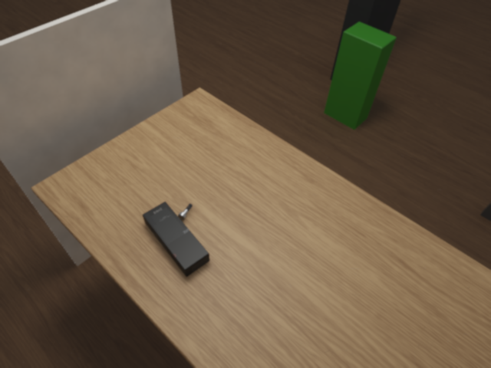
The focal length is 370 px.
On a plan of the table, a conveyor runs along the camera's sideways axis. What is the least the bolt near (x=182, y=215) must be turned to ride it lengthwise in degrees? 63
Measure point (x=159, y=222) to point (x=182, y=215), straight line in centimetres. 7
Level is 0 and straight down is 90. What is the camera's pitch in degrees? 51
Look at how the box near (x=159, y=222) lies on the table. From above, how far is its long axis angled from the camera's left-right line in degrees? 51
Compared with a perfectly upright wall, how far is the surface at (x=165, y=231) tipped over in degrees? 90
